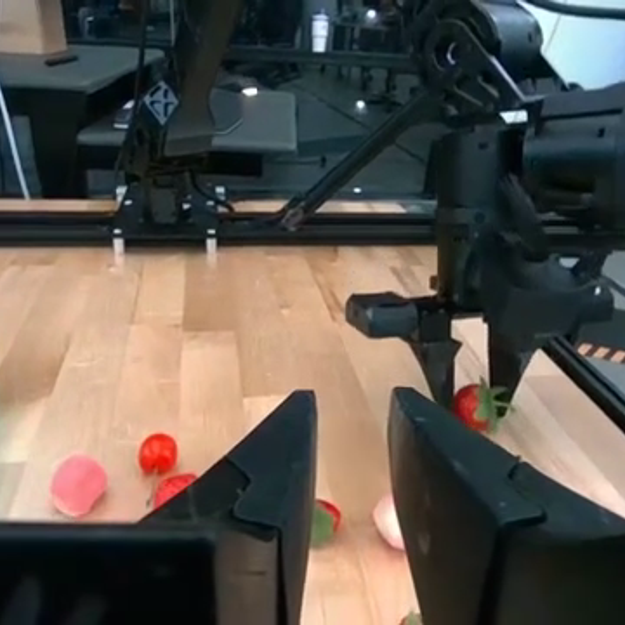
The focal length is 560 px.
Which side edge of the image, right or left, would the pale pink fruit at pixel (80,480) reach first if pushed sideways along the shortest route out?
Left.
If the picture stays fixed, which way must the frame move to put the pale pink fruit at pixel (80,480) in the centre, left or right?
Left.
